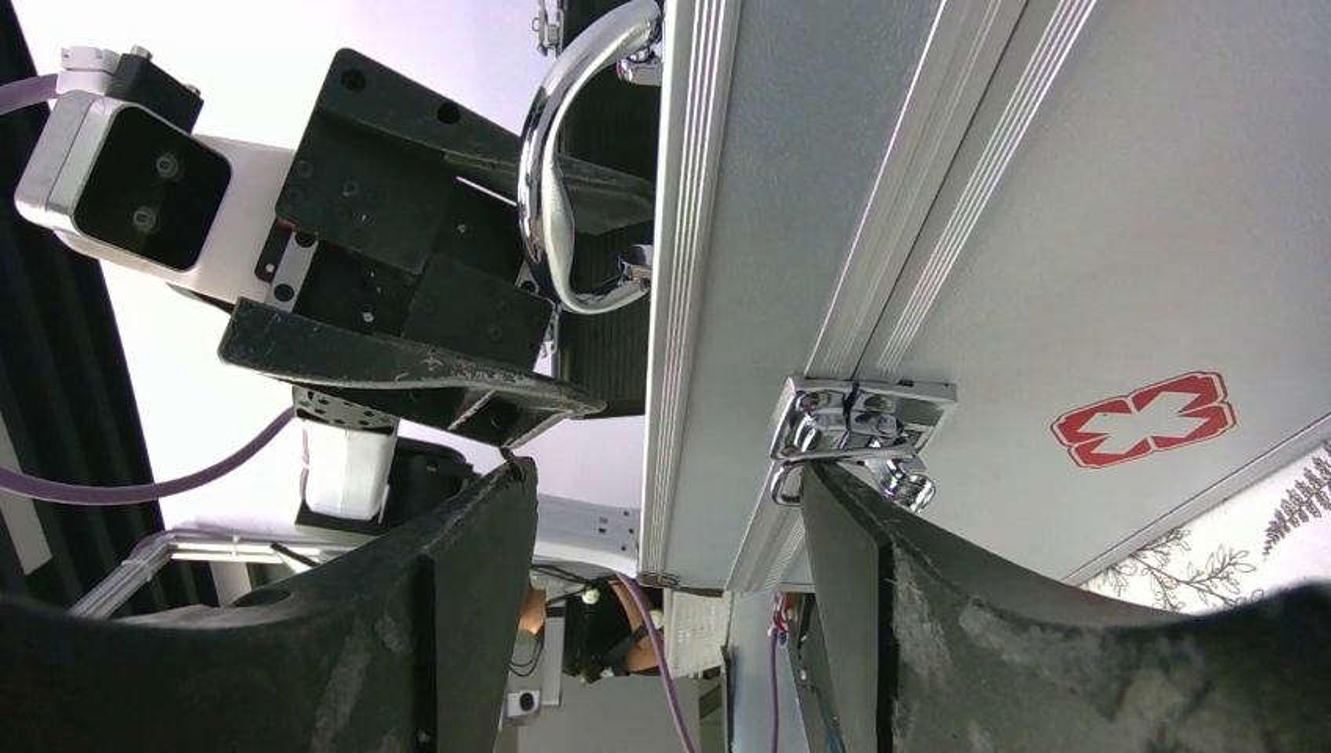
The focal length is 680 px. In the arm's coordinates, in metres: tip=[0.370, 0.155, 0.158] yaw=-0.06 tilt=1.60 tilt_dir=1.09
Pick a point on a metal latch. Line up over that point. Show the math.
Metal latch: pixel (862, 424)
Going straight down, the gripper lands at: (909, 482)
Error right in the picture ≈ 0.014 m, after correcting for the viewing angle (in raw pixels, the point is left of the landing spot)
Error up in the picture ≈ -0.001 m
Picture right, in the arm's axes = (cos(yaw), sin(yaw)) = (cos(-0.06), sin(-0.06)) = (0.998, -0.060)
Picture up, in the arm's axes = (-sin(yaw), cos(yaw)) = (0.060, 0.998)
Move = error right · picture right + error up · picture up = 0.014 · (0.998, -0.060) + (-0.001) · (0.060, 0.998) = (0.014, -0.002) m
Target = tip + move = (0.370, 0.155) + (0.014, -0.002) = (0.384, 0.153) m
Length of the move = √(0.014² + (-0.002)²) = 0.014 m
Lined up before the move (within 0.02 m)? 0.014 < 0.02, so yes
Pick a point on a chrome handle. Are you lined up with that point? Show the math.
Chrome handle: pixel (622, 32)
Going straight down, the gripper lands at: (909, 482)
Error right in the picture ≈ 0.085 m, after correcting for the viewing angle (in raw pixels, the point is left of the landing spot)
Error up in the picture ≈ 0.046 m
Picture right, in the arm's axes = (cos(yaw), sin(yaw)) = (cos(-0.06), sin(-0.06)) = (0.998, -0.060)
Picture up, in the arm's axes = (-sin(yaw), cos(yaw)) = (0.060, 0.998)
Move = error right · picture right + error up · picture up = 0.085 · (0.998, -0.060) + 0.046 · (0.060, 0.998) = (0.088, 0.041) m
Target = tip + move = (0.370, 0.155) + (0.088, 0.041) = (0.458, 0.196) m
Length of the move = √(0.088² + 0.041²) = 0.097 m
Lined up (within 0.02 m)? 0.097 ≥ 0.02, so no
